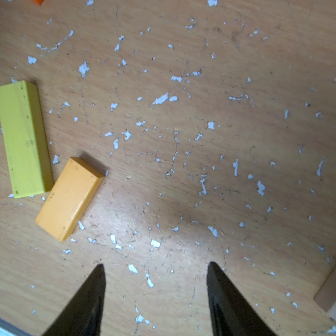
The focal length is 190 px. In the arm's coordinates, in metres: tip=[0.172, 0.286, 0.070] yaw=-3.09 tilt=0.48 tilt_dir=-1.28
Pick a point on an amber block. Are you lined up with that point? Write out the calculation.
Amber block: at (69, 198)
Where the gripper would land: (160, 231)
Offset right in the picture ≈ -0.073 m
Offset up in the picture ≈ 0.026 m
Picture right, in the arm's axes = (cos(yaw), sin(yaw)) = (cos(-3.09), sin(-3.09)) = (-0.999, -0.052)
Picture up, in the arm's axes = (-sin(yaw), cos(yaw)) = (0.052, -0.999)
Move = offset right × picture right + offset up × picture up = -0.073 × (-0.999, -0.052) + 0.026 × (0.052, -0.999) = (0.074, -0.022) m
Target = tip + move = (0.172, 0.286) + (0.074, -0.022) = (0.246, 0.264) m
Distance to move = √(0.074² + (-0.022)²) = 0.077 m
Lined up (within 0.02 m)? 0.077 ≥ 0.02, so no
